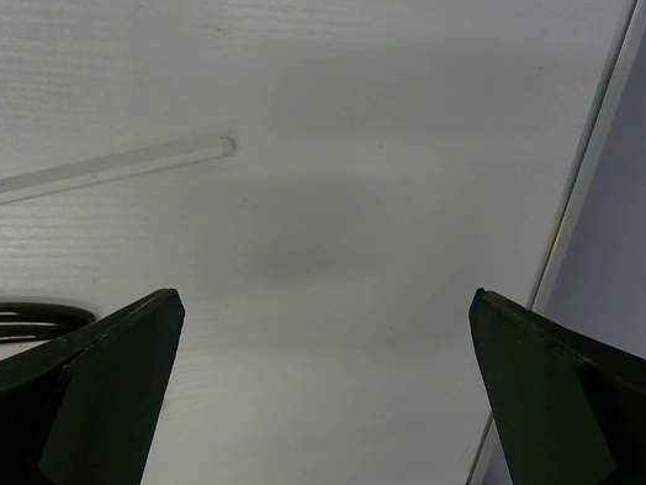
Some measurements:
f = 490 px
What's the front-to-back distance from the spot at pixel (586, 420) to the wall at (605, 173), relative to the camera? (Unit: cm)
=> 17.8 centimeters.
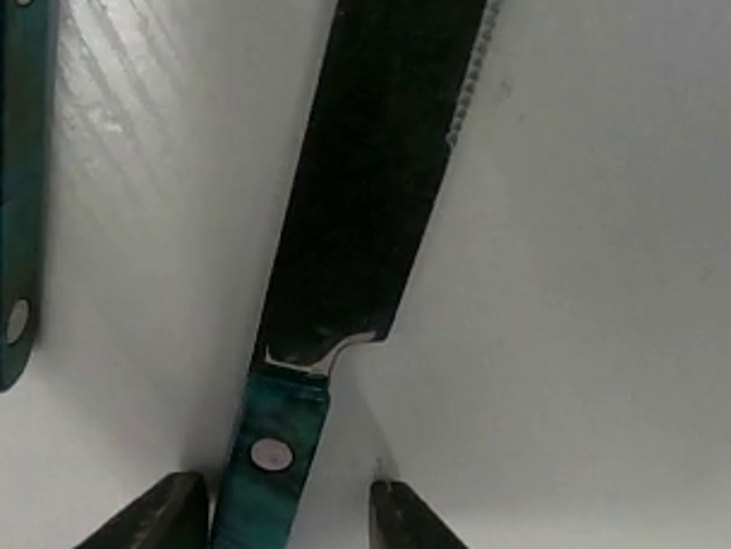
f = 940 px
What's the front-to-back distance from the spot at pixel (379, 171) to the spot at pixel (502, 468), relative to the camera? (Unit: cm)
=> 2.6 centimeters.
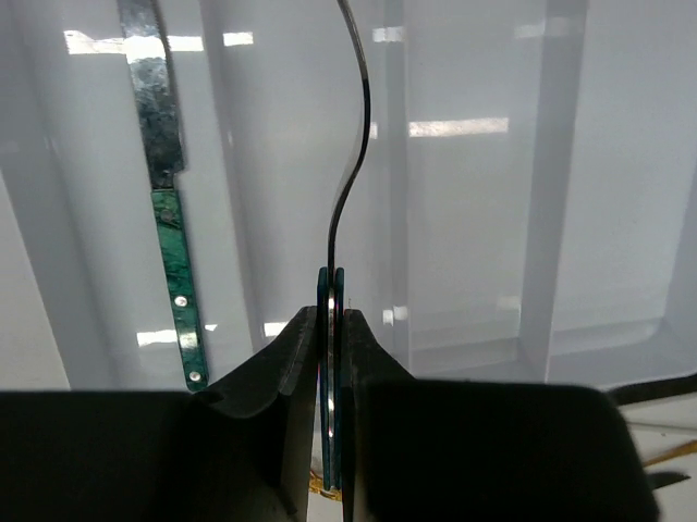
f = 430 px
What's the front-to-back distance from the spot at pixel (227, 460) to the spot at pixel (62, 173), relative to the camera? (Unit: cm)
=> 14.6 centimeters.
